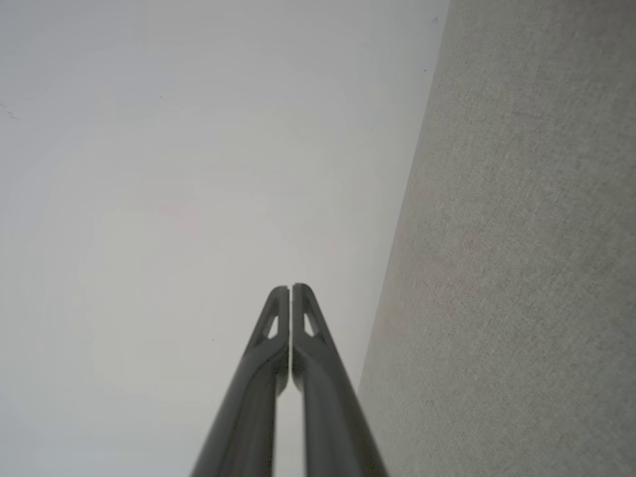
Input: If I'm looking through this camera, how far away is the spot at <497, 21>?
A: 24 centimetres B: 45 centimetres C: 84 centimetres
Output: A
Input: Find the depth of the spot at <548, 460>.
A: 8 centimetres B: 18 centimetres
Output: B
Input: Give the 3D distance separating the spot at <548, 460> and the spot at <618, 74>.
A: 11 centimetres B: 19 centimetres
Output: B
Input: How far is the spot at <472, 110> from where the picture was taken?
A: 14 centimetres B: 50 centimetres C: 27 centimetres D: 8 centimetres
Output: C
